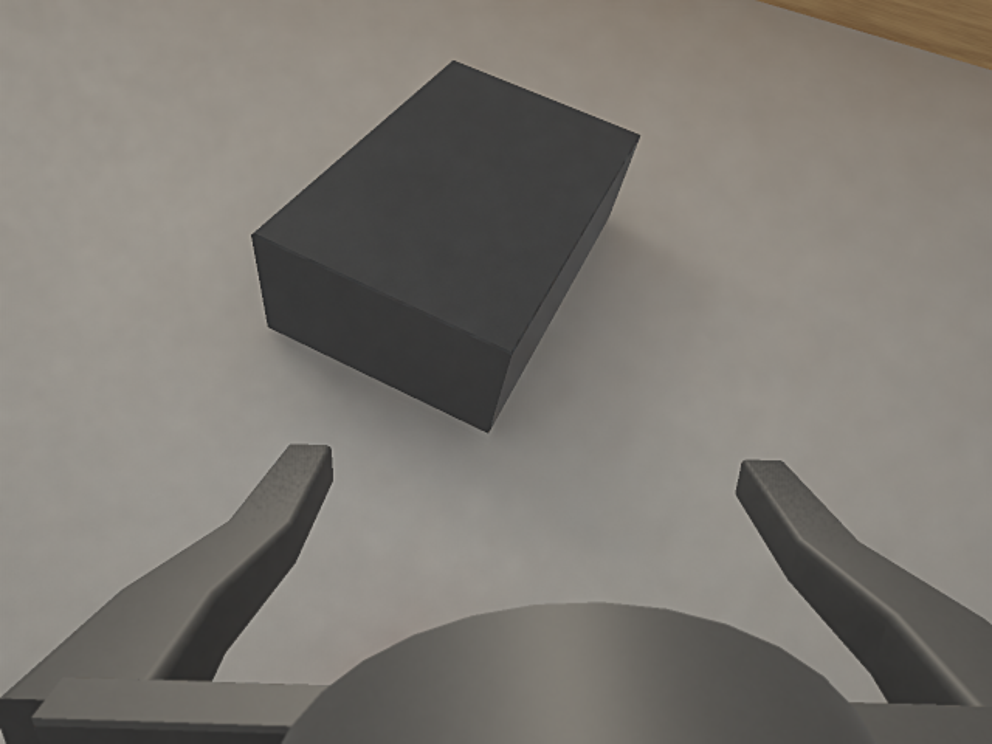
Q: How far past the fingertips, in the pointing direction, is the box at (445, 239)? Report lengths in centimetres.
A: 13.4 cm.
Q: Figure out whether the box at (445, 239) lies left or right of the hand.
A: Left.
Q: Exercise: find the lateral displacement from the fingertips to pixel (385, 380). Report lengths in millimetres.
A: 56 mm left.
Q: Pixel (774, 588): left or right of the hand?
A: Right.
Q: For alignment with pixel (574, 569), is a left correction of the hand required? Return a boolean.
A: False
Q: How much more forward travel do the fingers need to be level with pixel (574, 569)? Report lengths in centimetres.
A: 7.3 cm.
